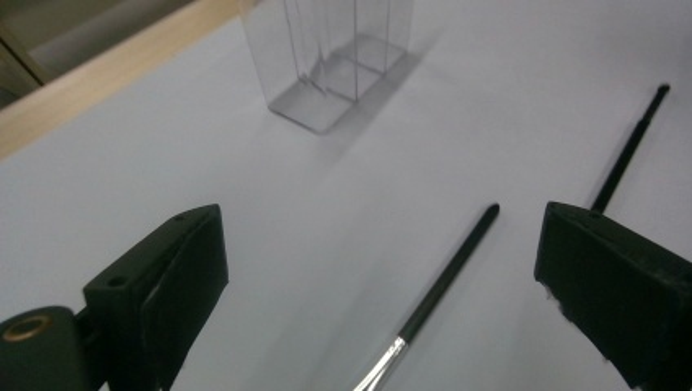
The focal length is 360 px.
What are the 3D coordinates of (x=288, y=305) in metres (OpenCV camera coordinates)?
(-0.031, 0.058, 0.187)

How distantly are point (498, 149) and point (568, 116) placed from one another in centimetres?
6.7

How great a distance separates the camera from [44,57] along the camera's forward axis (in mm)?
1129

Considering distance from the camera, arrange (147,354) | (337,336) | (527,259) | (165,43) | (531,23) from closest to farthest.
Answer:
(147,354) → (337,336) → (527,259) → (531,23) → (165,43)

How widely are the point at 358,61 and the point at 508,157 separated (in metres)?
0.12

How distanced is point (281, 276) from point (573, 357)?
0.495 feet

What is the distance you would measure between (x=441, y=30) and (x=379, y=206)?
20.8 cm

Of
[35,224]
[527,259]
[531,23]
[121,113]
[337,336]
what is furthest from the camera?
[531,23]

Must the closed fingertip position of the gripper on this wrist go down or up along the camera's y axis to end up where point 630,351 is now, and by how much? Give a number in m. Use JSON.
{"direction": "down", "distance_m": 0.022}

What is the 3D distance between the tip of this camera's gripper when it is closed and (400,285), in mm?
90

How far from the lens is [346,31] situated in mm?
218

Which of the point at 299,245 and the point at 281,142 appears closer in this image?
the point at 299,245

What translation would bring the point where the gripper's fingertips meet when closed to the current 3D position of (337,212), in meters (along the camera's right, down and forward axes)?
(-0.015, 0.003, 0.105)

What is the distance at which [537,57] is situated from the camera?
303 millimetres

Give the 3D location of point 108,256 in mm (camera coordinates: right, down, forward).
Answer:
(-139, 35, 206)

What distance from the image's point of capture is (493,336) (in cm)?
17.4

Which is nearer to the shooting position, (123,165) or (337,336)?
(337,336)

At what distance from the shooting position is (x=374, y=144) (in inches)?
9.87

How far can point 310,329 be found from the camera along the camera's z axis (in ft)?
0.59

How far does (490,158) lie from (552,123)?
6.3cm

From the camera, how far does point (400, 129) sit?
0.847 ft

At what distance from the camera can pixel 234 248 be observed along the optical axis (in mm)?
207

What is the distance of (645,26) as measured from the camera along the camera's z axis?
32.3cm

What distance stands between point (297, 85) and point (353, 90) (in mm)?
46

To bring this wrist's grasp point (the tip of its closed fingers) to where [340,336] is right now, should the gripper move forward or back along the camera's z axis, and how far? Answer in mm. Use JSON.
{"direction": "forward", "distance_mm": 63}

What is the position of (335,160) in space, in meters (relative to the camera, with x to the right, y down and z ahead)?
(-0.008, -0.025, 0.243)

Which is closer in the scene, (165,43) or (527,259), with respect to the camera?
(527,259)
